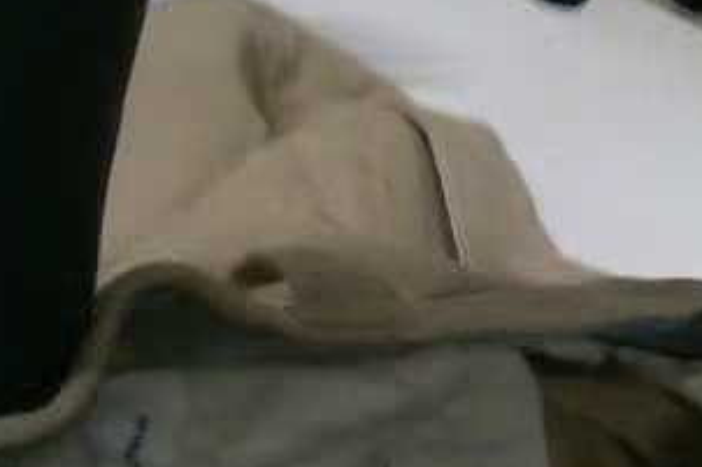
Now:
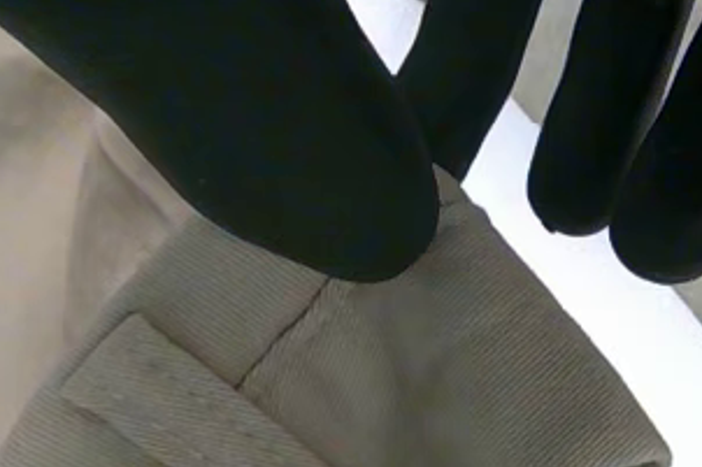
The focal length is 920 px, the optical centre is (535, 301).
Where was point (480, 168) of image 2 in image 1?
out of view
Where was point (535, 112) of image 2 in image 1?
out of view
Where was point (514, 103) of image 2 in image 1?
out of view
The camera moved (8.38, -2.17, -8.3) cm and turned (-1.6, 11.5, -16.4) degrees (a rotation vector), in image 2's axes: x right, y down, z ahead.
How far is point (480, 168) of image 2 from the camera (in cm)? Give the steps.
Same point in image 1: out of view, so can't triangulate
Estimated depth ≈ 71.9 cm
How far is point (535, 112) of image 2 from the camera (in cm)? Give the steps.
Same point in image 1: out of view, so can't triangulate
Estimated depth ≈ 88.6 cm
